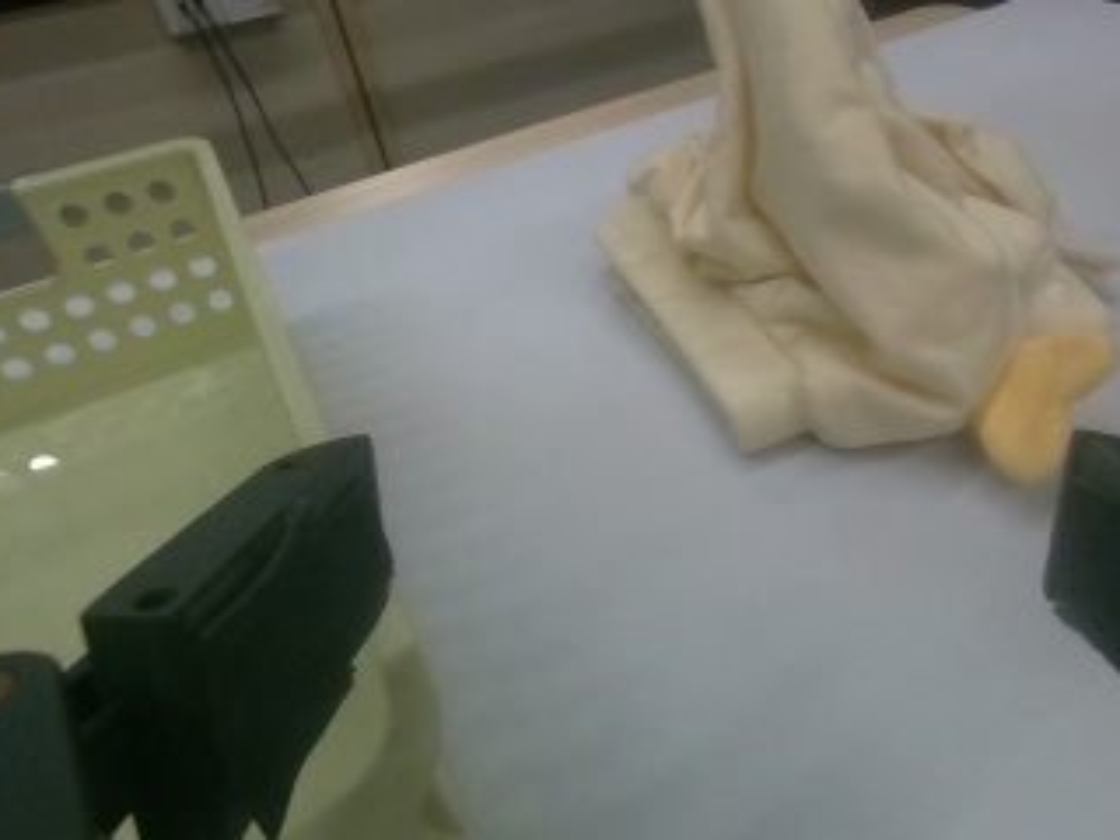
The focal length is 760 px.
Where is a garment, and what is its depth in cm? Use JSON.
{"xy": [845, 260], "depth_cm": 22.0}
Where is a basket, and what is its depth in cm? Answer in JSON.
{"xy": [103, 390], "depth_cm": 30.0}
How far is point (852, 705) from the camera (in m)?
0.177
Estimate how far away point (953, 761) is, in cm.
16.5
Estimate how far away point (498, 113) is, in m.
1.543
